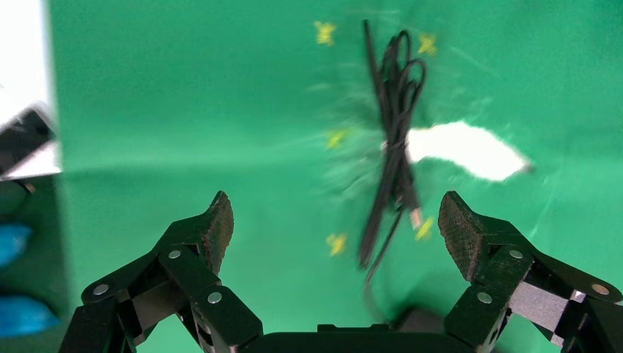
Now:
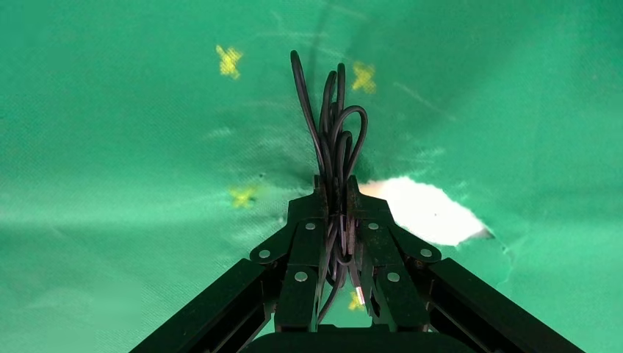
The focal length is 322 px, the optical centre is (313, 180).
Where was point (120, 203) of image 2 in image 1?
[236, 146]
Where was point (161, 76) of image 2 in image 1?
[274, 45]
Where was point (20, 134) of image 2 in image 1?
[165, 91]
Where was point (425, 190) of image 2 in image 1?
[477, 132]
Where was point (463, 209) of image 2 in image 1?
[508, 148]
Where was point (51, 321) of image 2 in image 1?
hidden
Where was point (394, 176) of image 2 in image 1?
[452, 120]
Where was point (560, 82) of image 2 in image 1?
[580, 43]
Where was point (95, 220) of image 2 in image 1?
[216, 160]
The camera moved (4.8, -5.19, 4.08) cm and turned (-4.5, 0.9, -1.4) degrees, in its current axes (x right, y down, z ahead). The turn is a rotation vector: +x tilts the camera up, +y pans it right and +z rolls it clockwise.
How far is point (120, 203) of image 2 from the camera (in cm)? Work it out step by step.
Match in image 1: (236, 146)
Lens distortion: small
With the camera's turn undone = (236, 146) rotated by (4.5, -0.9, 1.4) degrees = (231, 118)
Shift in x = 231 - 120 = 111 px
Pixels from centre = 231 - 313 = -82 px
Depth = (focal length × move right - pixels from centre × move ahead) / shift = (322 × 4.8 - (-82) × 4.08) / 111 = (1545.6 - (-334.56)) / 111 = 1880.16 / 111 = 16.9 cm
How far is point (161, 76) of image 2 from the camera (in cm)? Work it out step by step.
Match in image 1: (274, 45)
Lens distortion: small
With the camera's turn undone = (274, 45) rotated by (4.5, -0.9, 1.4) degrees = (271, 13)
Shift in x = 271 - 161 = 110 px
Pixels from centre = 271 - 313 = -42 px
Depth = (focal length × move right - pixels from centre × move ahead) / shift = (322 × 4.8 - (-42) × 4.08) / 110 = (1545.6 - (-171.36)) / 110 = 1716.96 / 110 = 15.6 cm
